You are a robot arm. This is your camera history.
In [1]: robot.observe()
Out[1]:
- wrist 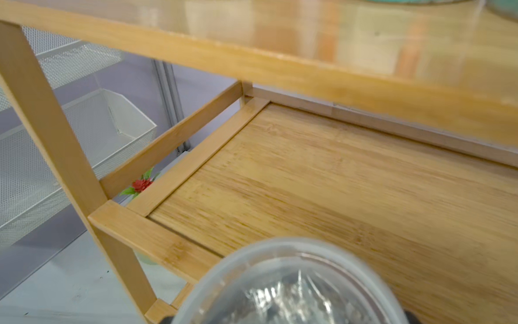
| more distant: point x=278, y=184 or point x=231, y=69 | point x=278, y=184 |
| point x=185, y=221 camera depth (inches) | 8.9 |
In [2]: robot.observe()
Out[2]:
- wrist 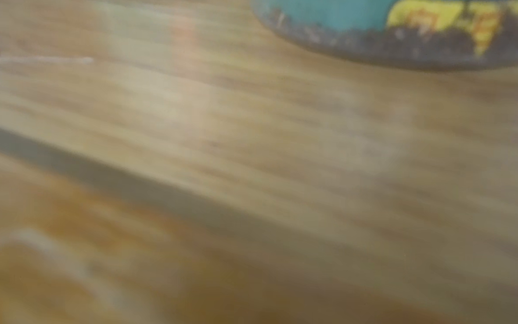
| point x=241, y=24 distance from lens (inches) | 2.9 |
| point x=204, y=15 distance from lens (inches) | 3.2 |
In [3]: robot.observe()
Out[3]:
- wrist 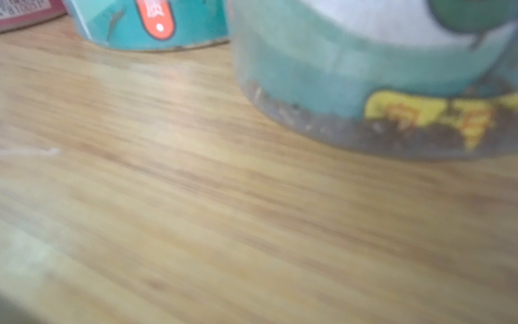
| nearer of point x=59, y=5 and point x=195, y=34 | point x=195, y=34 |
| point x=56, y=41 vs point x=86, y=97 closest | point x=86, y=97 |
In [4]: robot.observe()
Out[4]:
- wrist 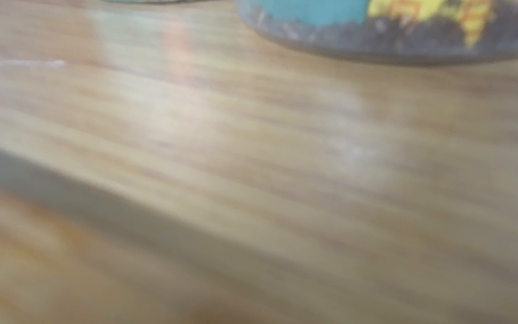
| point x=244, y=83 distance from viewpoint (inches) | 2.0 |
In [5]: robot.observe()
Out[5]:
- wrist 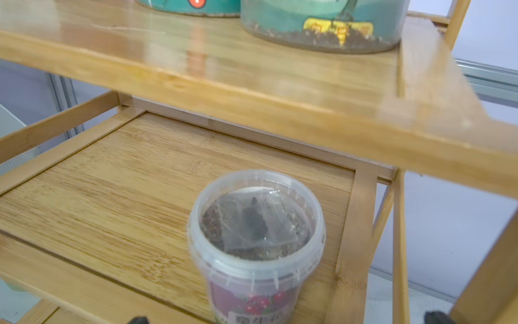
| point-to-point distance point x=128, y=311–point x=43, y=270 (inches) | 2.5 |
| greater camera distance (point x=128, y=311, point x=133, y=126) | point x=133, y=126 |
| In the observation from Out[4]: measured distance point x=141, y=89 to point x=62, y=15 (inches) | 2.2 |
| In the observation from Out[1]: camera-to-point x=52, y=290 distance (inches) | 21.8 |
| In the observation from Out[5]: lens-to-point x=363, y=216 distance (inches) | 9.6 |
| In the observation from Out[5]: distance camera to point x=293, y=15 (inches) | 4.6 |
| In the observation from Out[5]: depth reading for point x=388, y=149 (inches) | 2.4 |
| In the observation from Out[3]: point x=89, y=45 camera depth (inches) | 4.1 |
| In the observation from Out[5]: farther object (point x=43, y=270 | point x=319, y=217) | point x=43, y=270 |
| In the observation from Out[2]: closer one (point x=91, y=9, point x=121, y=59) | point x=121, y=59 |
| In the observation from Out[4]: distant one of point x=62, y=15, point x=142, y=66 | point x=62, y=15 |
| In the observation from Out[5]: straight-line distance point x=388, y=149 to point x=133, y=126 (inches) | 13.0 |
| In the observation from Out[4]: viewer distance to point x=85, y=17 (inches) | 3.3 |
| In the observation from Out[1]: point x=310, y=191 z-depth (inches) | 9.4 |
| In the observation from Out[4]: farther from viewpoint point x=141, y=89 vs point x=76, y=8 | point x=76, y=8 |
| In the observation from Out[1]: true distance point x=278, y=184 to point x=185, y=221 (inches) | 3.0 |
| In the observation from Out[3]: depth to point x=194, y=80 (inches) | 3.1 |
